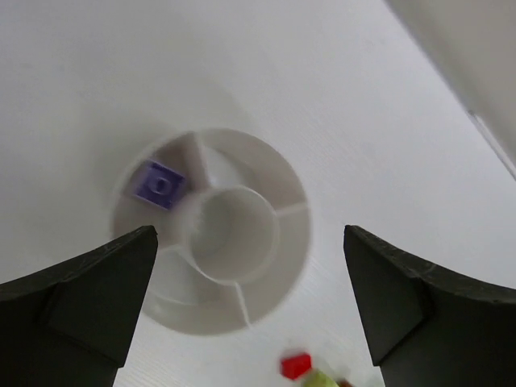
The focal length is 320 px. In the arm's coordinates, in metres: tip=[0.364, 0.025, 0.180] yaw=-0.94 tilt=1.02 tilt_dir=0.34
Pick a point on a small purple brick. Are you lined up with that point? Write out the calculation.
Small purple brick: pixel (162, 185)
Spot straight below the gripper: (182, 225)
Offset right in the image ≈ -0.027 m
Offset up in the image ≈ 0.031 m
Image right, in the arm's axes = (cos(yaw), sin(yaw)) = (cos(-0.94), sin(-0.94)) = (0.590, -0.808)
Image up, in the arm's axes = (-sin(yaw), cos(yaw)) = (0.808, 0.590)
Move = offset right × image right + offset up × image up = -0.027 × (0.590, -0.808) + 0.031 × (0.808, 0.590) = (0.009, 0.040) m
Target = tip + move = (0.364, 0.025) + (0.009, 0.040) = (0.373, 0.065) m
Distance to move = √(0.009² + 0.040²) = 0.041 m
Lined up (within 0.02 m)? 0.041 ≥ 0.02, so no
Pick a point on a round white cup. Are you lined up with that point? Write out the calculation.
Round white cup: pixel (224, 229)
Spot straight below the gripper: (182, 225)
Offset right in the image ≈ 0.036 m
Offset up in the image ≈ -0.004 m
Image right, in the arm's axes = (cos(yaw), sin(yaw)) = (cos(-0.94), sin(-0.94)) = (0.590, -0.808)
Image up, in the arm's axes = (-sin(yaw), cos(yaw)) = (0.808, 0.590)
Move = offset right × image right + offset up × image up = 0.036 × (0.590, -0.808) + (-0.004) × (0.808, 0.590) = (0.018, -0.031) m
Target = tip + move = (0.364, 0.025) + (0.018, -0.031) = (0.382, -0.006) m
Distance to move = √(0.018² + (-0.031)²) = 0.036 m
Lined up (within 0.02 m)? 0.036 ≥ 0.02, so no
